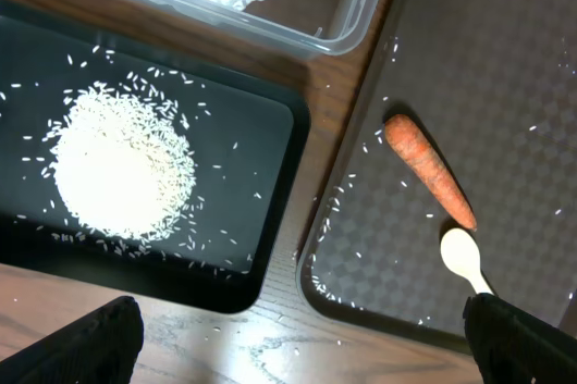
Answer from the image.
Input: Can you tell me the distance from the gripper's fingers to the carrot stick at column 410, row 145? Say it as you would aloud.
Output: nine inches
Input: Up or down in the image to point at the black tray at column 13, row 46?
Output: up
Input: To get my fingers lined up with the black tray at column 13, row 46, which way and how far do I move sideways? Say it as you would aloud.
Output: left by nine inches
Input: How far must I push the gripper forward so the fingertips line up with the black tray at column 13, row 46? Say it as you would aloud.
Output: nine inches
